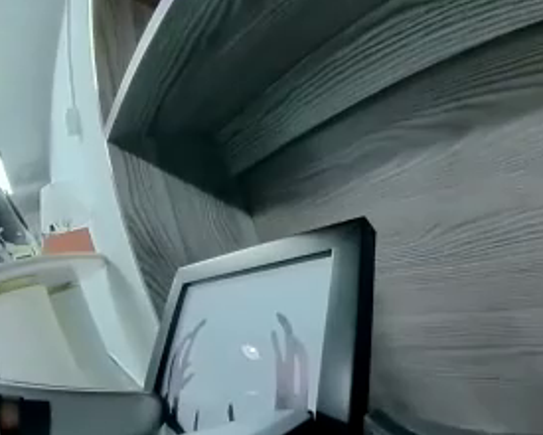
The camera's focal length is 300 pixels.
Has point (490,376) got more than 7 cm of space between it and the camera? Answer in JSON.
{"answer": true}
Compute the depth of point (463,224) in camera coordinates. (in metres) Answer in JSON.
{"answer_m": 0.17}
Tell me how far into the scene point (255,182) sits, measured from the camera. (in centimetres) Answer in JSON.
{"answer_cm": 33}
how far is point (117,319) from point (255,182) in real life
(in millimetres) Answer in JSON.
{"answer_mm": 1207}
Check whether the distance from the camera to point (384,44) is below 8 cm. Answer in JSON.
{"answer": false}
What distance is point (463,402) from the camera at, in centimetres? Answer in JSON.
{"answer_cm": 18}
